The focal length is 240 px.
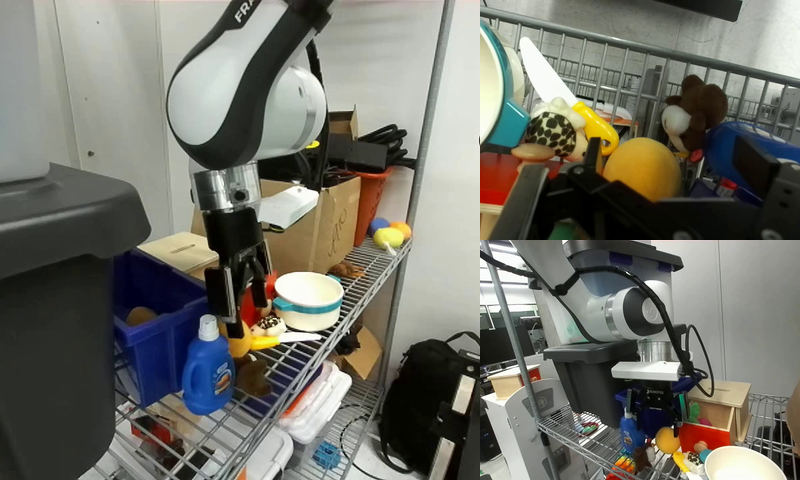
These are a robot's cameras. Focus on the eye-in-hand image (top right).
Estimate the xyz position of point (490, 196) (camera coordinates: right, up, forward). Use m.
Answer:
(-0.093, -0.047, 0.146)

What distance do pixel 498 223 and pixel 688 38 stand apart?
0.978m

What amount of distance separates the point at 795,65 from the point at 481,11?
3.657 ft

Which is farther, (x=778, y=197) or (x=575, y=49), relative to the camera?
(x=575, y=49)

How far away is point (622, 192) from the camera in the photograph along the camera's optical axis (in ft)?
0.299

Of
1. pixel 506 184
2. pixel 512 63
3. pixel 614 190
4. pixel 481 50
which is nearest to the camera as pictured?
pixel 614 190

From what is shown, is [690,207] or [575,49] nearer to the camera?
[690,207]

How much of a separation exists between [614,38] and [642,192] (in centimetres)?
13.9

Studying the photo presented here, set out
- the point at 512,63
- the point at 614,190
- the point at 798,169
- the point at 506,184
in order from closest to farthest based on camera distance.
the point at 614,190, the point at 798,169, the point at 506,184, the point at 512,63

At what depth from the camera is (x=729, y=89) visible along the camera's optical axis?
1.005 meters

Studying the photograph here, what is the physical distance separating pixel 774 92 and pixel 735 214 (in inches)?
42.11

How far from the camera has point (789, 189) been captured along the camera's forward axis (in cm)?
9.7

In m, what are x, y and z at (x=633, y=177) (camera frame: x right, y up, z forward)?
(-0.005, -0.045, 0.190)

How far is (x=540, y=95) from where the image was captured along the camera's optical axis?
22.3 cm

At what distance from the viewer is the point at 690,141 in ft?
0.704

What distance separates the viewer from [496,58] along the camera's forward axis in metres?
0.163

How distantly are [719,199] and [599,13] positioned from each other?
0.945m

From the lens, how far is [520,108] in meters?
0.180

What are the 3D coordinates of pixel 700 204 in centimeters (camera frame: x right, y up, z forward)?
(2.3, -3.2, 9.6)

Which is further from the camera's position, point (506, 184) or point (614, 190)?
point (506, 184)

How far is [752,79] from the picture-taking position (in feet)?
3.312

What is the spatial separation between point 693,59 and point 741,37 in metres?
0.863

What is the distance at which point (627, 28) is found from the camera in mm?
934
